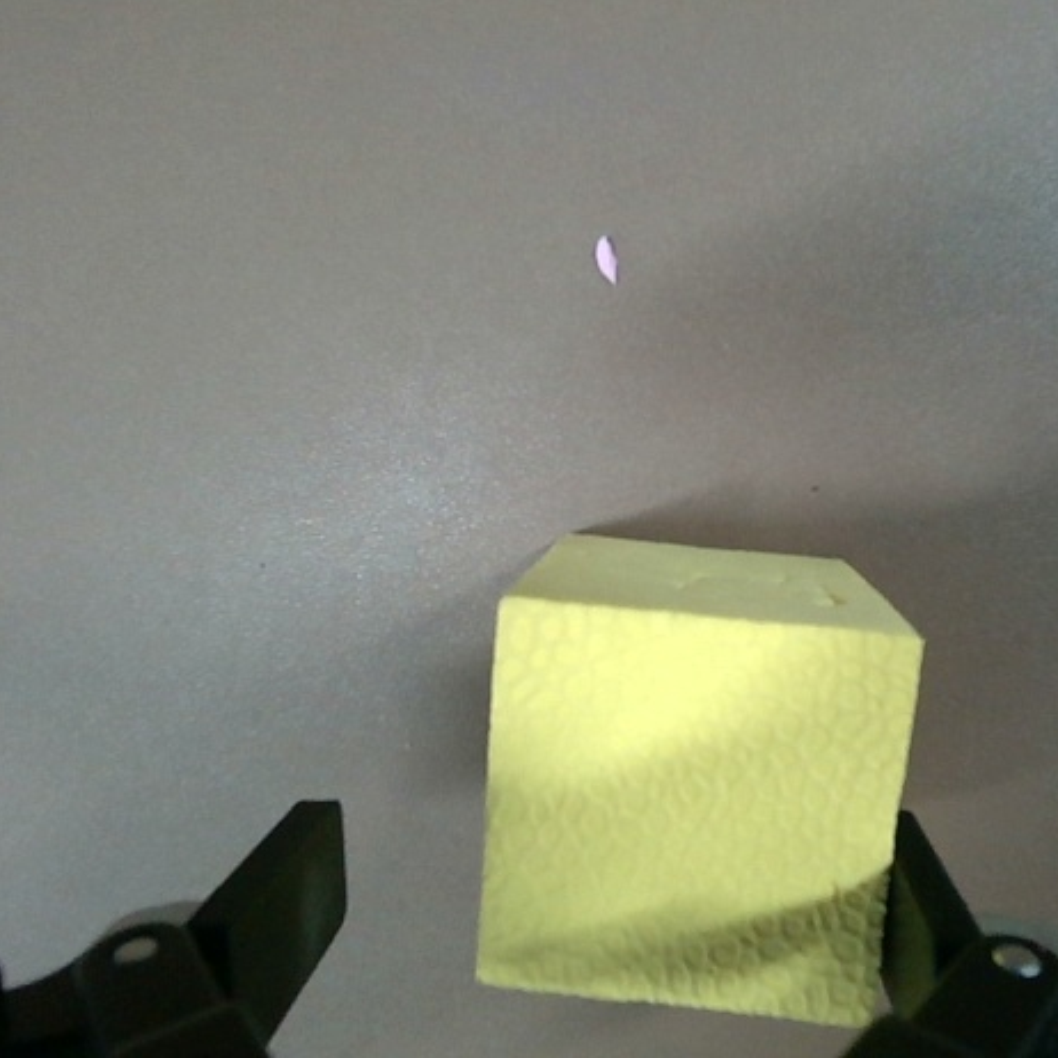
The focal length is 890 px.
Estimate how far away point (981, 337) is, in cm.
17.7
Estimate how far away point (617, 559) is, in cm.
16.2
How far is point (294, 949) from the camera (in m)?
0.13
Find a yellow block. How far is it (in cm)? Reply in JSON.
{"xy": [704, 708], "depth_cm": 12.6}
